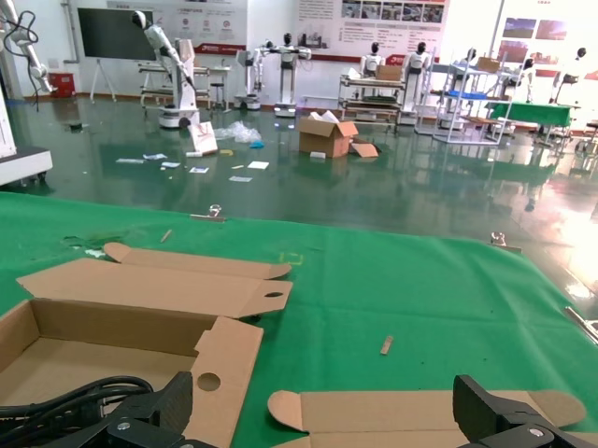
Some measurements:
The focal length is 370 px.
The range from the camera to the spot at pixel (441, 76) is 17.2 feet.
The segment joining the spot at pixel (441, 76) and the spot at pixel (210, 412) has a length of 19.2 feet.
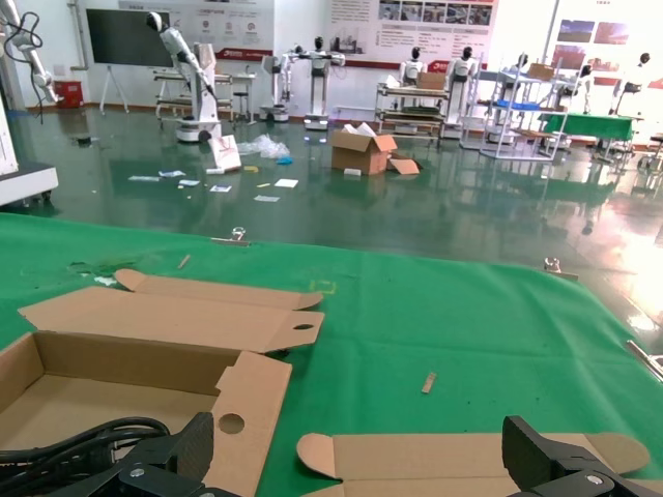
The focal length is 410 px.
The range from the camera to the spot at pixel (609, 205) is 12.0 feet.
The segment joining the spot at pixel (126, 51) and the spot at pixel (276, 283) has a length of 20.2 feet.
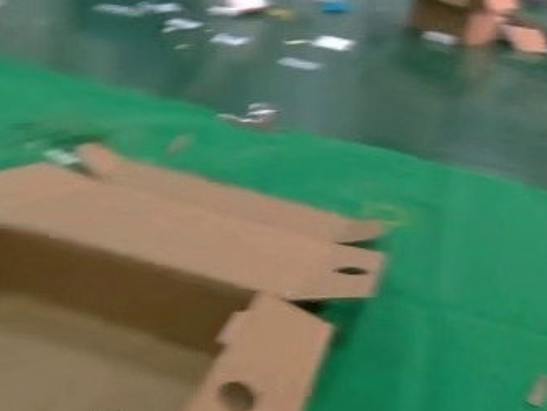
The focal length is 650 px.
The range from the camera to the spot at pixel (63, 240) is 1.4 feet.
The segment joining the spot at pixel (63, 240) and the spot at pixel (536, 38) has a length of 13.9 feet.
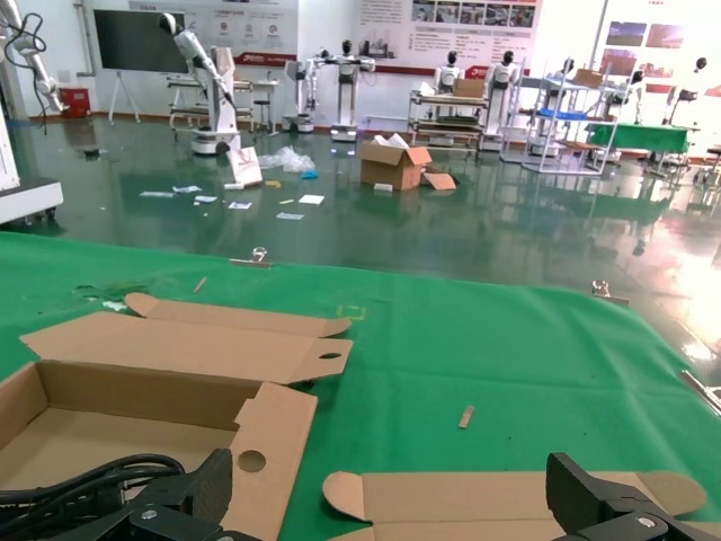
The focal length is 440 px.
The range from the camera to the spot at pixel (606, 207) is 12.9 feet.
The segment joining the spot at pixel (684, 405) and the spot at pixel (393, 176) has a length of 12.2 feet.
